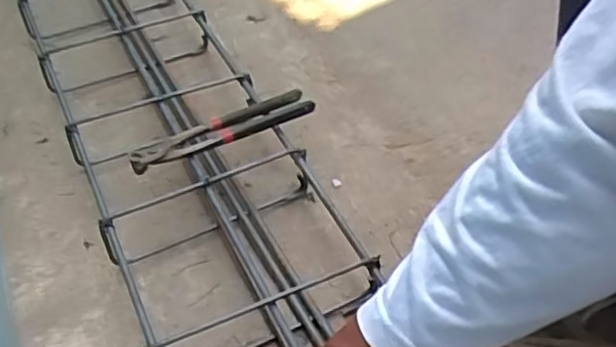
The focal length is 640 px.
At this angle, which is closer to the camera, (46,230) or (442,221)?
(442,221)

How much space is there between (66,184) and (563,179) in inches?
25.33

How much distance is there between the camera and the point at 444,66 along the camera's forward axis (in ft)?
2.94

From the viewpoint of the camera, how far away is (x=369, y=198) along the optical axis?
0.76 metres

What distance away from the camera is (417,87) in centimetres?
87.4

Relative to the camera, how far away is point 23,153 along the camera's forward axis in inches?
33.09

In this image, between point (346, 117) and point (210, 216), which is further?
point (346, 117)

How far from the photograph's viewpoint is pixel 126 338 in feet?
2.10

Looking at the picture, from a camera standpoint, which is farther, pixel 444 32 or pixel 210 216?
pixel 444 32

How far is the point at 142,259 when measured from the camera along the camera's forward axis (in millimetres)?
705

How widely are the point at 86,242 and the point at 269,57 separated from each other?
1.310ft

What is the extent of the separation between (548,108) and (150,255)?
0.50 m

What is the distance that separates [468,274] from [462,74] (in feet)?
1.88

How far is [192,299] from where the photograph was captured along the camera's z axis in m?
0.68

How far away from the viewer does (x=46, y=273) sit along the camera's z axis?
0.70 metres

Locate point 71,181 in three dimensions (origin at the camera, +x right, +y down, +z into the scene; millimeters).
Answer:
(-302, 10, 802)

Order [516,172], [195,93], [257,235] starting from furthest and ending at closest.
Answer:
[195,93] → [257,235] → [516,172]

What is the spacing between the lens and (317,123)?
2.809 feet

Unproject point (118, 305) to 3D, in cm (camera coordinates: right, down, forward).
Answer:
(-20.2, 14.0, 66.8)

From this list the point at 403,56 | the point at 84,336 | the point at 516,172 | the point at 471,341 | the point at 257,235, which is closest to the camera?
the point at 516,172

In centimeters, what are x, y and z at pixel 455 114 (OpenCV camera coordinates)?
(18.7, -7.5, 83.3)

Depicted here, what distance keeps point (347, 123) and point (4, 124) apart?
483 millimetres

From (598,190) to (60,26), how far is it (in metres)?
0.90
